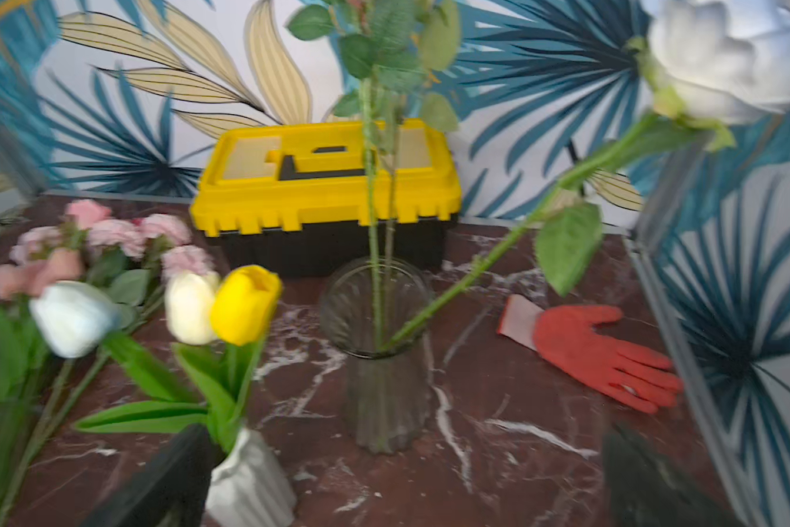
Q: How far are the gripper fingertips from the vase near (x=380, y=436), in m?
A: around 0.380 m
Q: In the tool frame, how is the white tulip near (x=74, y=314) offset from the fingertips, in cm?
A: left: 19.6 cm / down: 6.4 cm / forward: 12.1 cm
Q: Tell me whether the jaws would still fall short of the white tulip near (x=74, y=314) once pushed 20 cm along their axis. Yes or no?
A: no
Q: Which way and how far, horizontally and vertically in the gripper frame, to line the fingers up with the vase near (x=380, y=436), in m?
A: left: 0.029 m / down: 0.305 m
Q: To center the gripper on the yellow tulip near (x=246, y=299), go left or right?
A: left
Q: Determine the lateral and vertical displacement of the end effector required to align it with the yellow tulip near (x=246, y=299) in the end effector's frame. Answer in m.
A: left: 0.092 m / down: 0.053 m
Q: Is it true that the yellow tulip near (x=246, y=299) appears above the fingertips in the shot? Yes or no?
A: yes
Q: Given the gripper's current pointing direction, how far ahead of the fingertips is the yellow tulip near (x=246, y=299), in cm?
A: around 12.0 cm
